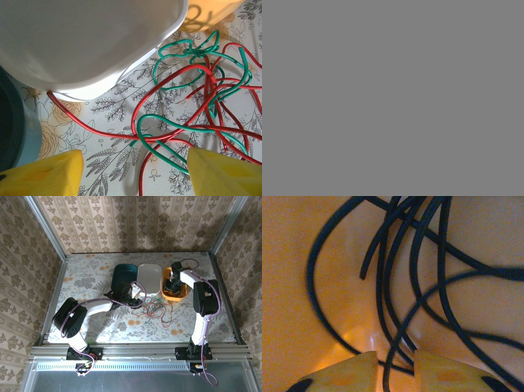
3D dist the spot at pixel x=402, y=364 to the spot at pixel x=442, y=340 (centimeters): 3
3D dist the spot at pixel x=376, y=232 to the spot at pixel x=459, y=380 (centimeters): 7
3D dist the spot at pixel x=382, y=283 to the spot at pixel x=467, y=254 (centimeters): 4
the spot at pixel x=402, y=364 depth value (centimeters): 11
distance from camera to the spot at pixel x=376, y=232 (centimeters): 9
the spot at pixel x=459, y=380 camera depth (centimeters): 6
the spot at pixel x=410, y=354 depth value (centimeters): 10
